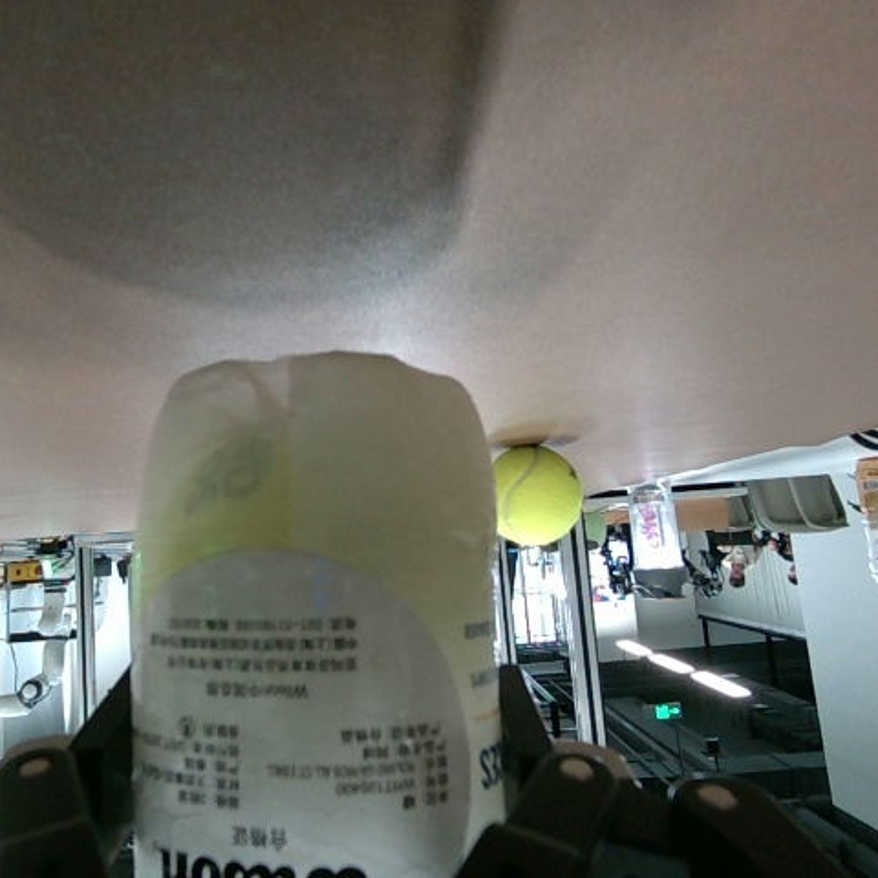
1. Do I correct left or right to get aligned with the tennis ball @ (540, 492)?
My answer: right.
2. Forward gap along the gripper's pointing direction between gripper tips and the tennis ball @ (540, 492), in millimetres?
293 millimetres forward.
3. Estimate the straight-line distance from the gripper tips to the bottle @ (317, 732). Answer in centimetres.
Estimated at 5.7 centimetres.
